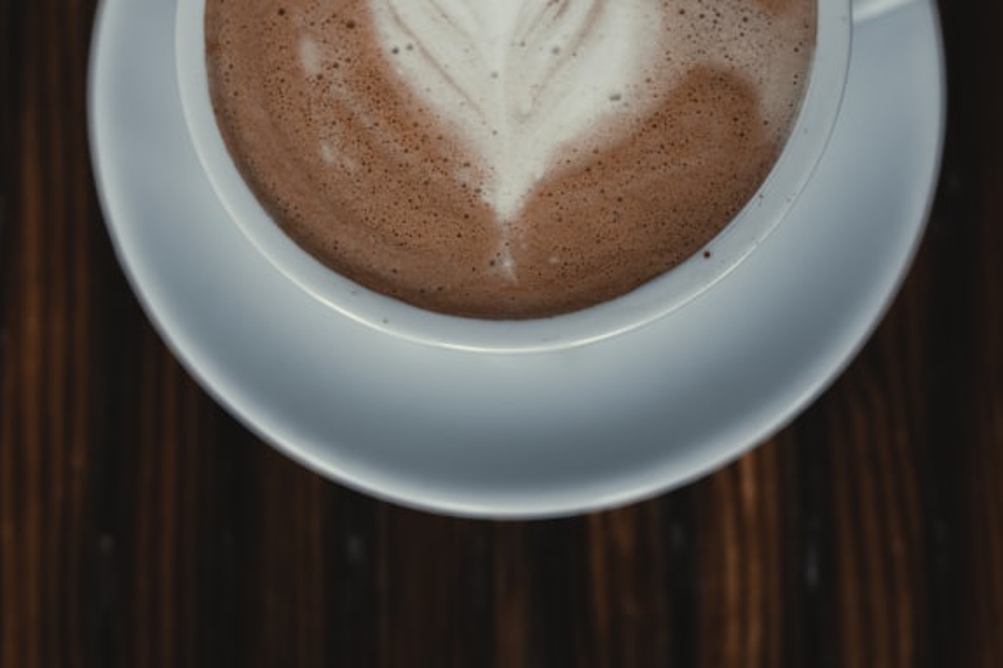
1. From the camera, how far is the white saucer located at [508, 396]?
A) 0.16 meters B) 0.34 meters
B
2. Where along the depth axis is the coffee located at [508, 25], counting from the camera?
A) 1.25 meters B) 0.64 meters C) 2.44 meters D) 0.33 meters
D
